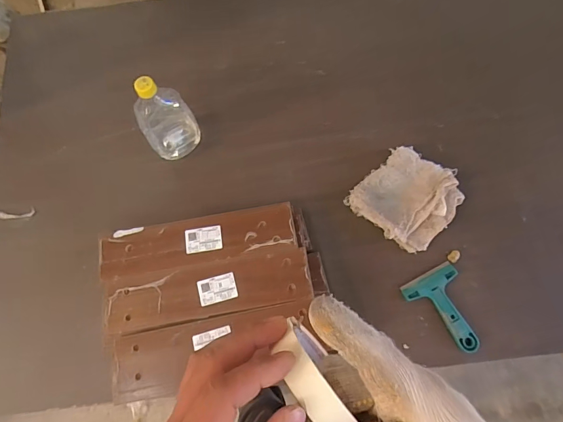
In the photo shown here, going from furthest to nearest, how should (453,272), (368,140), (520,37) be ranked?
(520,37), (368,140), (453,272)

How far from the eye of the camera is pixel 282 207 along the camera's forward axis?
2.096 feet

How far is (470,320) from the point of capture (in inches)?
24.71

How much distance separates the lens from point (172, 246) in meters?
0.624

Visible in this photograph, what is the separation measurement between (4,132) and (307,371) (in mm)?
822

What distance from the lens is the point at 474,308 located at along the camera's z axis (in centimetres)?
63.5

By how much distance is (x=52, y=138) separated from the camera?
2.426ft

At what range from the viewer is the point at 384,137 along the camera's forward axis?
28.92 inches

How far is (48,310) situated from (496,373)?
127.1 cm

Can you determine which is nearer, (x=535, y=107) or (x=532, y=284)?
(x=532, y=284)

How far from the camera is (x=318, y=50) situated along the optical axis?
31.79 inches

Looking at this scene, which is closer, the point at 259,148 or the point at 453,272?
the point at 453,272

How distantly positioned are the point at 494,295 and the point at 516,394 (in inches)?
30.95

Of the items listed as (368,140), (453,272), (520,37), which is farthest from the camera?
(520,37)

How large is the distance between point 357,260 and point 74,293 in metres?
0.526

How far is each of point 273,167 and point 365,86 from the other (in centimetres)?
27.2

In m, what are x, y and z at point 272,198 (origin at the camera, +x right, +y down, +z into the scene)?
(-0.018, -0.026, 0.751)

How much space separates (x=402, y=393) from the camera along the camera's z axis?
212 mm

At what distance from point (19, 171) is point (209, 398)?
0.740m

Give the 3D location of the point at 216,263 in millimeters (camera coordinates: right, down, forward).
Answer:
(-106, 86, 612)

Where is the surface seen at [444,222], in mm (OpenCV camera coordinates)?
(292, 20, 668)

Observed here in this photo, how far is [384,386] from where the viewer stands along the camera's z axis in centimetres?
21.3
